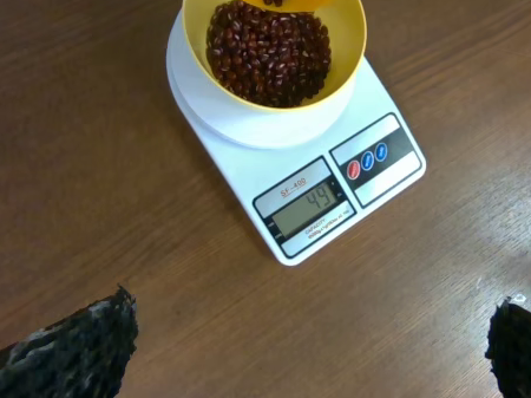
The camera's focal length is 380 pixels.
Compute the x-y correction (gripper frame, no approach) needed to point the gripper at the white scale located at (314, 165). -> left 0.4 centimetres, down 4.9 centimetres
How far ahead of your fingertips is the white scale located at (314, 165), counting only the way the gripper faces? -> 21.2 centimetres
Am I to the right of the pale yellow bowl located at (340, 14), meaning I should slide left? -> no
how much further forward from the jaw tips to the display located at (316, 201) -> 20.0 centimetres
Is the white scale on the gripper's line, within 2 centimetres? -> no
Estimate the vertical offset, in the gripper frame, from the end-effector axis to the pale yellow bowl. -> up 6.2 centimetres
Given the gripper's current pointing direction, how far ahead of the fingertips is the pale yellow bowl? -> 23.6 centimetres
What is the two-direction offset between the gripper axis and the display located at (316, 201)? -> left 0.2 centimetres, down 7.4 centimetres
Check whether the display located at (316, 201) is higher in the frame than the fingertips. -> yes
